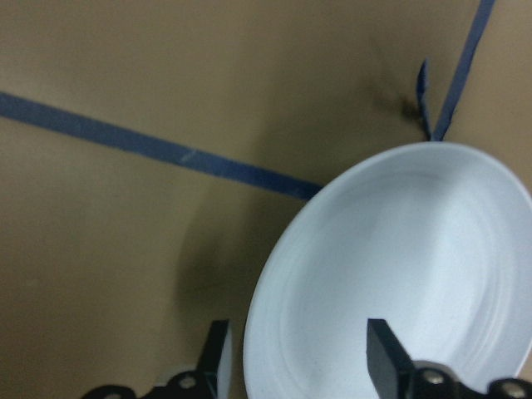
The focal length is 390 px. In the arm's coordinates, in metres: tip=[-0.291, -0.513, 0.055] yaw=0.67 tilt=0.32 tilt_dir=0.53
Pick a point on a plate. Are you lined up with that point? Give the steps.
Plate: at (414, 240)
Spot straight below the gripper: (266, 299)
Gap right in the image ≈ 0.097 m
Gap up in the image ≈ 0.020 m
Image right, in the arm's axes = (cos(yaw), sin(yaw)) = (cos(0.67), sin(0.67)) = (0.784, 0.621)
Image up, in the arm's axes = (-sin(yaw), cos(yaw)) = (-0.621, 0.784)
Move = gap right × image right + gap up × image up = 0.097 × (0.784, 0.621) + 0.020 × (-0.621, 0.784) = (0.064, 0.076) m
New position = tip + move = (-0.291, -0.513) + (0.064, 0.076) = (-0.227, -0.437) m
Length of the move = √(0.064² + 0.076²) = 0.099 m
Lined up (within 0.02 m)? 0.099 ≥ 0.02, so no
